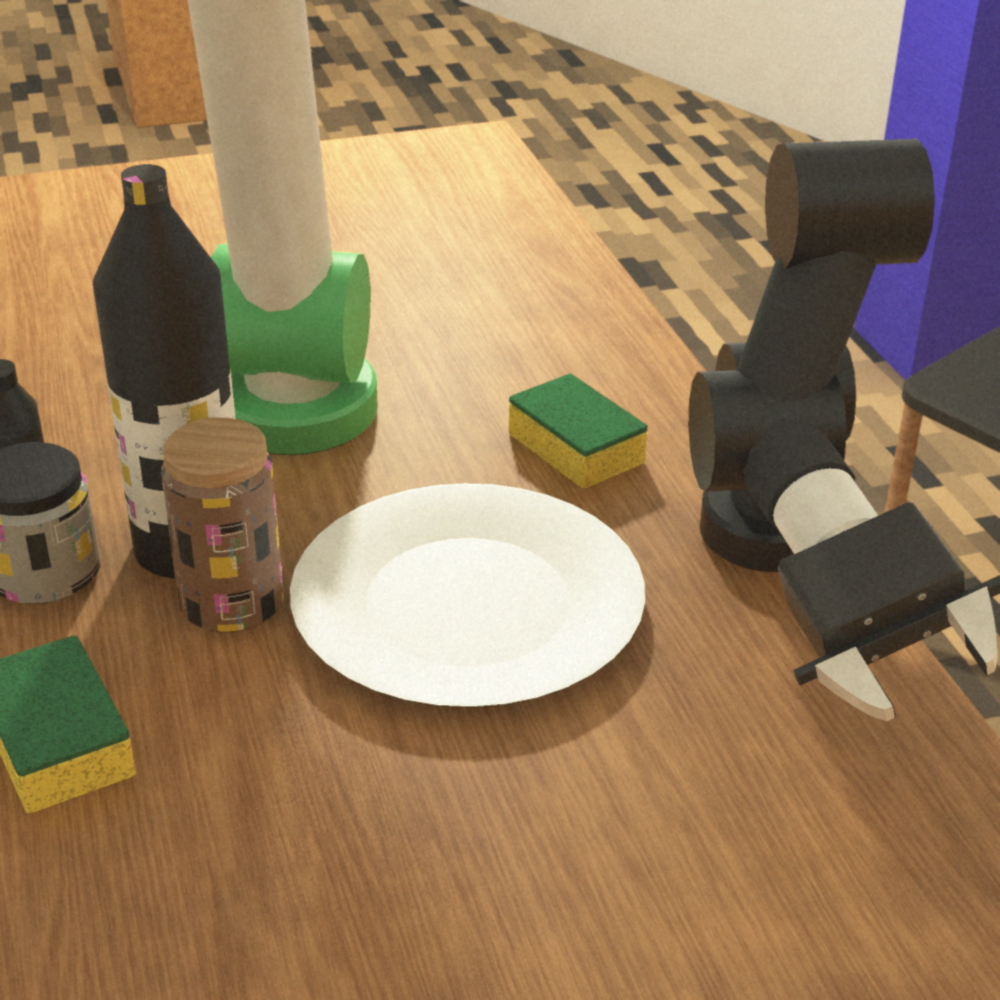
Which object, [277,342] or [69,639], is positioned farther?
[277,342]

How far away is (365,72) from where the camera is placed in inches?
176.83

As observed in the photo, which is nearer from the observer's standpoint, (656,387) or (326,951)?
(326,951)

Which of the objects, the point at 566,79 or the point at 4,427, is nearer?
the point at 4,427

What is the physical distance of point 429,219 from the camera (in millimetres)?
1736

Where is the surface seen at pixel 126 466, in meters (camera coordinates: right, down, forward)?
(-0.274, -0.025, 1.184)

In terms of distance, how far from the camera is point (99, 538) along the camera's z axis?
1.27m

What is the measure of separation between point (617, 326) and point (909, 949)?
0.75 metres

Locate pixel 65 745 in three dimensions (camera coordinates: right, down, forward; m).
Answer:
(-0.275, 0.156, 1.024)

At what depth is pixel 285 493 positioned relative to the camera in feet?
4.33

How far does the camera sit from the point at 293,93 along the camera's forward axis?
1183mm

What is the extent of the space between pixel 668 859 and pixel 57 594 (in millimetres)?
496

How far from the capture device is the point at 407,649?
115.6cm

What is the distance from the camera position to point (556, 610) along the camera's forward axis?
1.19 m

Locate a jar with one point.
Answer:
[44, 524]

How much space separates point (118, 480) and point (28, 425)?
0.10 meters

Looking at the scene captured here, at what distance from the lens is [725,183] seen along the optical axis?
3915 mm

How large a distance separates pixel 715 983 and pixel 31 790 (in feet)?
1.44
